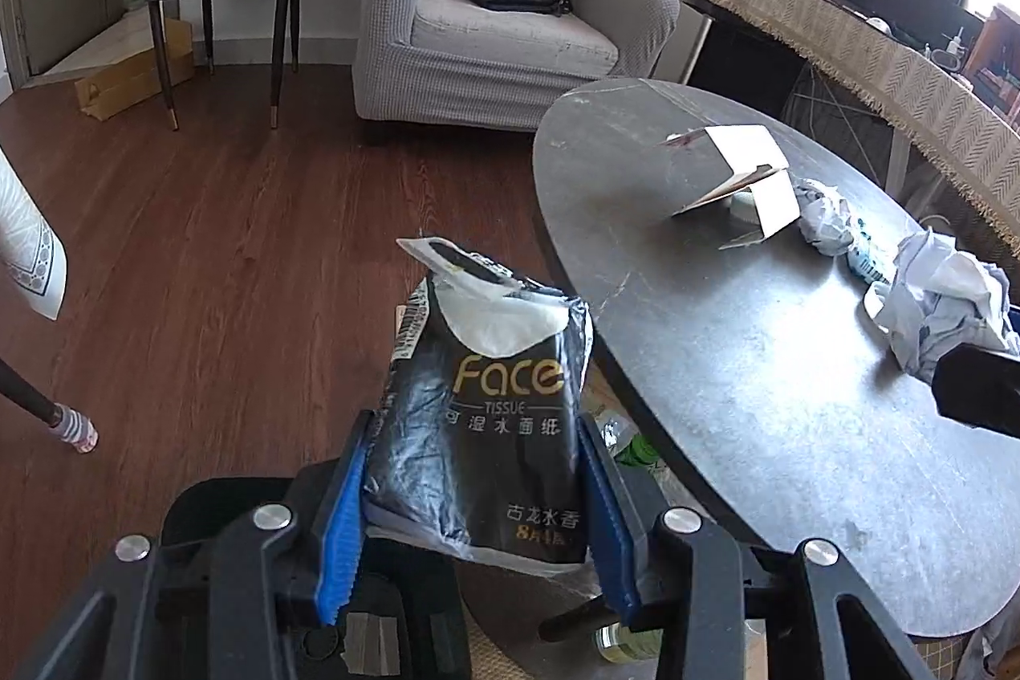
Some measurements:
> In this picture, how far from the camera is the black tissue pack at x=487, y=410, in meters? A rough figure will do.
0.11 m from the camera.
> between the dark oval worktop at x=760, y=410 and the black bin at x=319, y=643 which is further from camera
The black bin, I'd say.
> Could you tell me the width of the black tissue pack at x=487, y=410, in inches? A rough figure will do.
I'd put it at 2 in.
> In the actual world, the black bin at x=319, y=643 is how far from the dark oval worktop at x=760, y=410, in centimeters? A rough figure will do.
Close to 54 cm.
